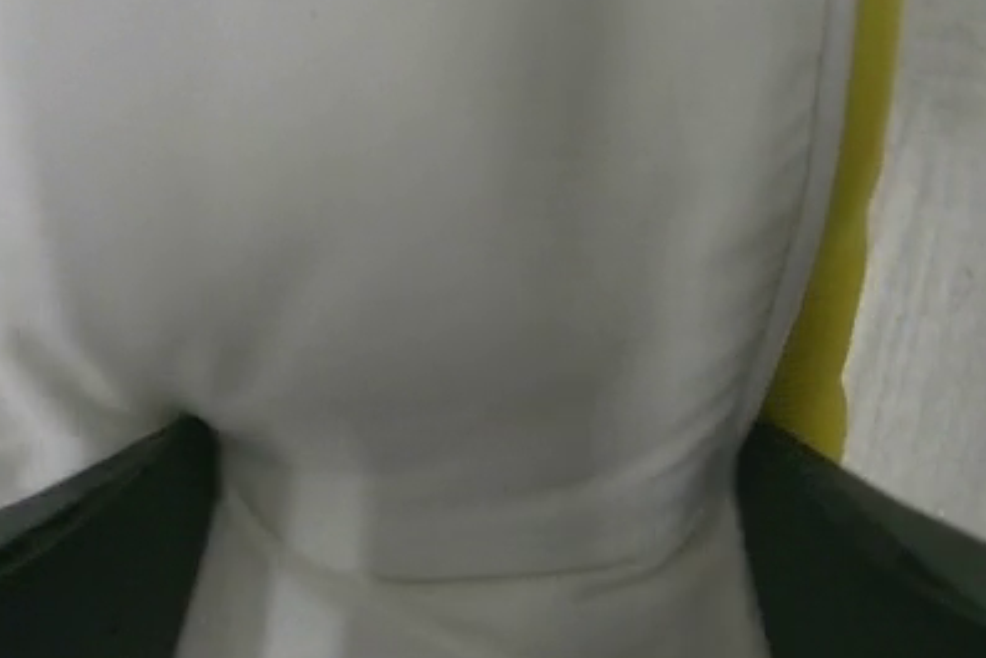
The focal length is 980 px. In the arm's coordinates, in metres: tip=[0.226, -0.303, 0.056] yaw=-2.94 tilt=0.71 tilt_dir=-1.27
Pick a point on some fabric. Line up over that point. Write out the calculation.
Fabric: at (348, 93)
Going straight down, the gripper lands at: (482, 432)
Error right in the image ≈ -0.021 m
Error up in the image ≈ 0.052 m
Image right, in the arm's axes = (cos(yaw), sin(yaw)) = (cos(-2.94), sin(-2.94)) = (-0.980, -0.200)
Image up, in the arm's axes = (-sin(yaw), cos(yaw)) = (0.200, -0.980)
Move = error right * image right + error up * image up = -0.021 * (-0.980, -0.200) + 0.052 * (0.200, -0.980) = (0.031, -0.047) m
Goal = tip + move = (0.226, -0.303) + (0.031, -0.047) = (0.257, -0.350) m
Distance to move = sqrt(0.031^2 + (-0.047)^2) = 0.056 m
Lined up already (within 0.02 m)? 0.056 >= 0.02, so no
